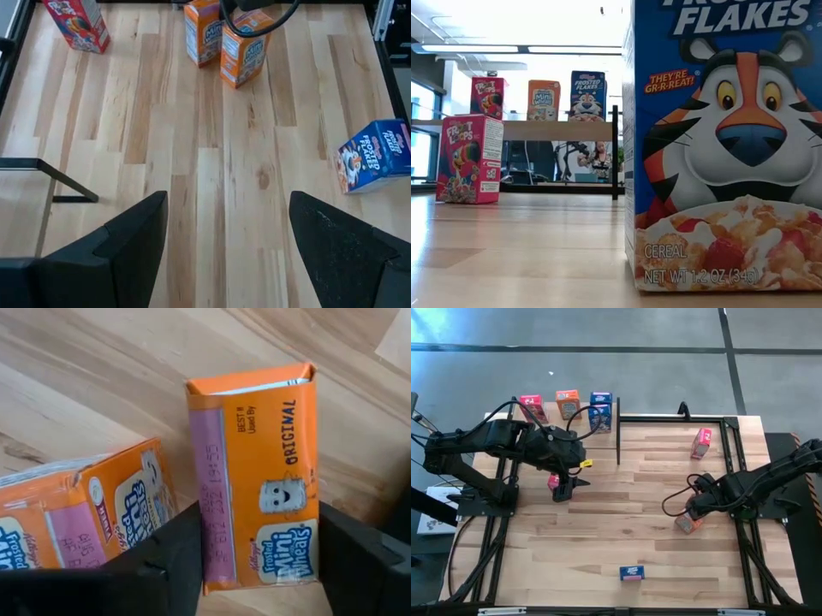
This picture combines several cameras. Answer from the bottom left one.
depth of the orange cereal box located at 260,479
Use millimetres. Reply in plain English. Seen from the camera, the orange cereal box located at 260,479 lies at a depth of 82 mm.
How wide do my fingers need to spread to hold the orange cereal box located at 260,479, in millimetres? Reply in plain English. The orange cereal box located at 260,479 is approximately 36 mm in width.
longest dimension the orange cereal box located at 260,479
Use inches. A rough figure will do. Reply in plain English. The maximum extent of the orange cereal box located at 260,479 is roughly 3 in.
